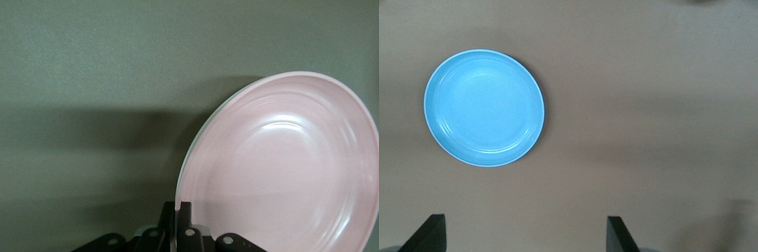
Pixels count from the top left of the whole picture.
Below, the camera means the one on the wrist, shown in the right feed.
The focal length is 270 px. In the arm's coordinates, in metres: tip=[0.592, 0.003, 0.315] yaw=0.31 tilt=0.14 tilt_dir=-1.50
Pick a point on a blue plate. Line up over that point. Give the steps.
Blue plate: at (483, 109)
Where the gripper would land: (544, 114)
Gap right in the image ~ -0.104 m
Gap up in the image ~ 0.006 m
Image right, in the arm's axes = (cos(yaw), sin(yaw)) = (cos(0.31), sin(0.31)) = (0.952, 0.305)
Image up, in the arm's axes = (-sin(yaw), cos(yaw)) = (-0.305, 0.952)
Move = gap right * image right + gap up * image up = -0.104 * (0.952, 0.305) + 0.006 * (-0.305, 0.952) = (-0.101, -0.026) m
New position = tip + move = (0.592, 0.003) + (-0.101, -0.026) = (0.491, -0.023) m
Length of the move = sqrt((-0.101)**2 + (-0.026)**2) = 0.104 m
Lined up before the move (within 0.02 m)? 0.104 >= 0.02, so no
